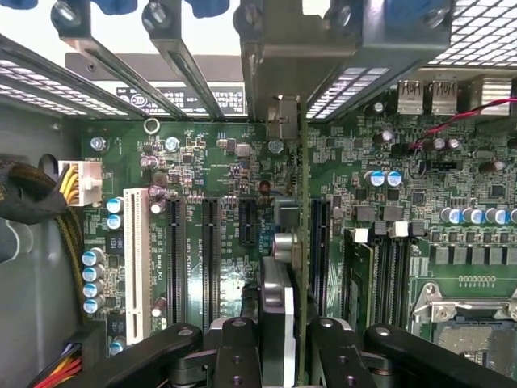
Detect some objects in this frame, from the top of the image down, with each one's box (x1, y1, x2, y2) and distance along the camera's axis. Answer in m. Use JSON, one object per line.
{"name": "red wire", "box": [410, 98, 517, 150], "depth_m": 0.147}
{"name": "green computer motherboard", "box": [83, 114, 517, 376], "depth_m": 0.184}
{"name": "black cable bundle", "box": [0, 159, 86, 323], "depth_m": 0.129}
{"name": "white power connector", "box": [58, 161, 103, 207], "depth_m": 0.164}

